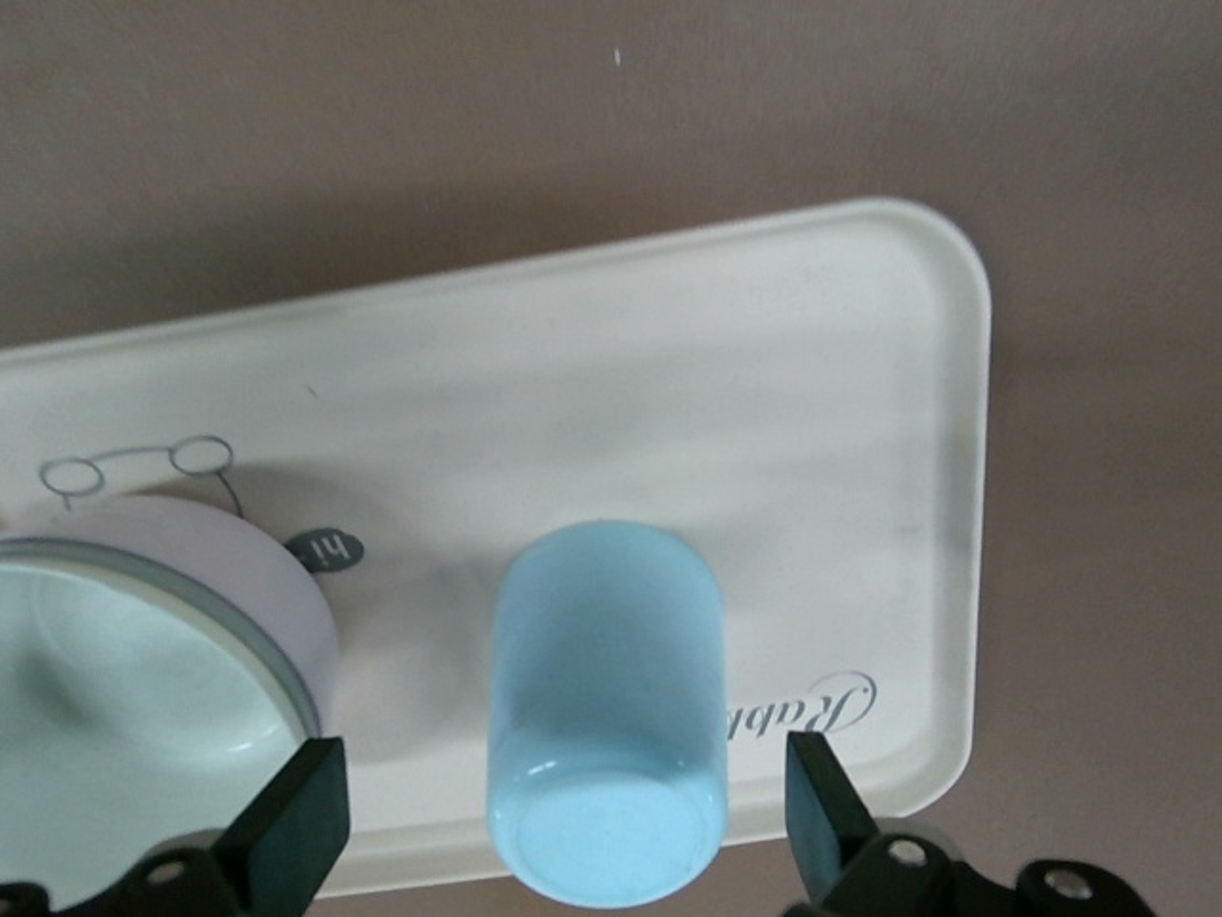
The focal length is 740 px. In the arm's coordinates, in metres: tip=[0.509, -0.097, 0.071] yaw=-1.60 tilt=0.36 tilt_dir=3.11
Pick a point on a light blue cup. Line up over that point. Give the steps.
Light blue cup: at (608, 717)
Going straight down, the gripper lands at: (570, 746)
Error right in the image ~ 0.009 m
Error up in the image ~ 0.006 m
Image right, in the arm's axes = (cos(yaw), sin(yaw)) = (cos(-1.60), sin(-1.60)) = (-0.029, -1.000)
Image up, in the arm's axes = (-sin(yaw), cos(yaw)) = (1.000, -0.029)
Move = error right * image right + error up * image up = 0.009 * (-0.029, -1.000) + 0.006 * (1.000, -0.029) = (0.006, -0.009) m
Target = tip + move = (0.509, -0.097) + (0.006, -0.009) = (0.515, -0.106) m
Distance to move = sqrt(0.006**2 + (-0.009)**2) = 0.011 m
Lined up to begin with (within 0.02 m)? 0.011 < 0.02, so yes
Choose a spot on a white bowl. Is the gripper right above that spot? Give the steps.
White bowl: at (163, 640)
Going straight down, the gripper lands at: (570, 746)
Error right in the image ~ -0.129 m
Error up in the image ~ -0.015 m (measured in the arm's xy plane; from this camera angle, the point appears above the landing spot)
Image right, in the arm's axes = (cos(yaw), sin(yaw)) = (cos(-1.60), sin(-1.60)) = (-0.029, -1.000)
Image up, in the arm's axes = (-sin(yaw), cos(yaw)) = (1.000, -0.029)
Move = error right * image right + error up * image up = -0.129 * (-0.029, -1.000) + (-0.015) * (1.000, -0.029) = (-0.011, 0.129) m
Target = tip + move = (0.509, -0.097) + (-0.011, 0.129) = (0.498, 0.032) m
Distance to move = sqrt((-0.011)**2 + 0.129**2) = 0.129 m
Lined up (within 0.02 m)? 0.129 >= 0.02, so no
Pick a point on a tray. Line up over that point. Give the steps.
Tray: at (802, 423)
Going straight down, the gripper lands at: (570, 746)
Error right in the image ~ 0.066 m
Error up in the image ~ 0.044 m
Image right, in the arm's axes = (cos(yaw), sin(yaw)) = (cos(-1.60), sin(-1.60)) = (-0.029, -1.000)
Image up, in the arm's axes = (-sin(yaw), cos(yaw)) = (1.000, -0.029)
Move = error right * image right + error up * image up = 0.066 * (-0.029, -1.000) + 0.044 * (1.000, -0.029) = (0.042, -0.067) m
Target = tip + move = (0.509, -0.097) + (0.042, -0.067) = (0.551, -0.164) m
Distance to move = sqrt(0.042**2 + (-0.067)**2) = 0.079 m
Lined up to begin with (within 0.02 m)? 0.079 >= 0.02, so no
